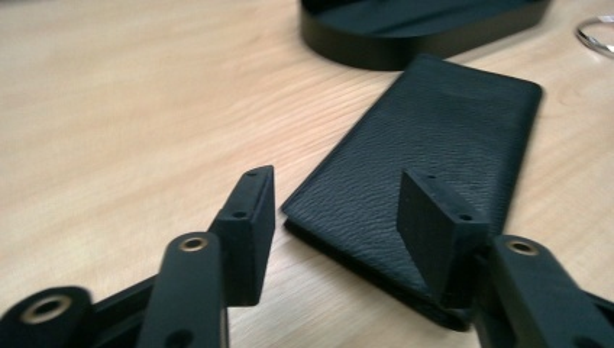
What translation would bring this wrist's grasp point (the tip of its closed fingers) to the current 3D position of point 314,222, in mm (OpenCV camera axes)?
(-6, 16, 41)

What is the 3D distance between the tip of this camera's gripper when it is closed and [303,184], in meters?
0.059

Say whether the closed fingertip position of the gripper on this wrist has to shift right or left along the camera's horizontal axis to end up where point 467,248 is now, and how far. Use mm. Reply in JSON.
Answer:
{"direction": "right", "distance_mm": 27}

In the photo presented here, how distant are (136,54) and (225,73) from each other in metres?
0.089

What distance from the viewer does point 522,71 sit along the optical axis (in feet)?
0.900

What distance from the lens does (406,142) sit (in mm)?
191

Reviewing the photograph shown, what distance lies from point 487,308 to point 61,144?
0.800 ft

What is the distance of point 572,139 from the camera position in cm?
21.6

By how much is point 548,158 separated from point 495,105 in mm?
48

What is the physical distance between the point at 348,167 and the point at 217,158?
8.1 centimetres

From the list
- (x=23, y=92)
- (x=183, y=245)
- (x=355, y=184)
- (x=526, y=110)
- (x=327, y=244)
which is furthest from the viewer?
(x=23, y=92)

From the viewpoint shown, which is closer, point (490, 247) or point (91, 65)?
point (490, 247)

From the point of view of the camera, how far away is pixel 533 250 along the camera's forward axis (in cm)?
6.4

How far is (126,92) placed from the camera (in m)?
0.242

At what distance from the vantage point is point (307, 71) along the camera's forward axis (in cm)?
26.7

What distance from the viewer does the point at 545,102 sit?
0.245 m

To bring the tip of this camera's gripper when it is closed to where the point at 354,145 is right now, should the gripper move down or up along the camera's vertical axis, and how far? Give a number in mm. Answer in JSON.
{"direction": "up", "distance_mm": 25}

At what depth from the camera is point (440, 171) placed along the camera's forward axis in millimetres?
176

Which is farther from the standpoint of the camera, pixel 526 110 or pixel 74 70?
pixel 74 70

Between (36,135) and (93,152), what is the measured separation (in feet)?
0.153

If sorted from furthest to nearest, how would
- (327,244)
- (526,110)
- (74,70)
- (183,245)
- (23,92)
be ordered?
(74,70), (23,92), (526,110), (327,244), (183,245)

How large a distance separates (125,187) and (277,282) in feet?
0.345

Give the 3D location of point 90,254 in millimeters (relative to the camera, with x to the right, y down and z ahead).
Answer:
(-105, 39, 152)

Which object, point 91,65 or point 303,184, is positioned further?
point 91,65

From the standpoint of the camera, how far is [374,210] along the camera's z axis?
15.8 cm

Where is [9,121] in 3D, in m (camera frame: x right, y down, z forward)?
(-0.205, -0.037, 0.215)

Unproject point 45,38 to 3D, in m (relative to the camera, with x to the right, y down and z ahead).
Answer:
(-0.247, -0.128, 0.295)
